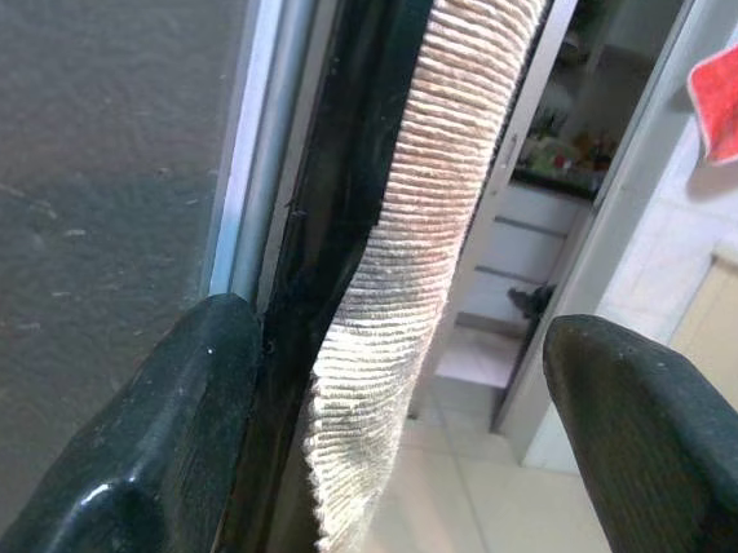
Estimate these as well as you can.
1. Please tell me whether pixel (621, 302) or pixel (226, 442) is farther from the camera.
Pixel (621, 302)
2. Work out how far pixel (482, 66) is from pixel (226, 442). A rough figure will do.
0.07 metres
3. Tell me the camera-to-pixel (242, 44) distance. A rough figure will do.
0.08 metres
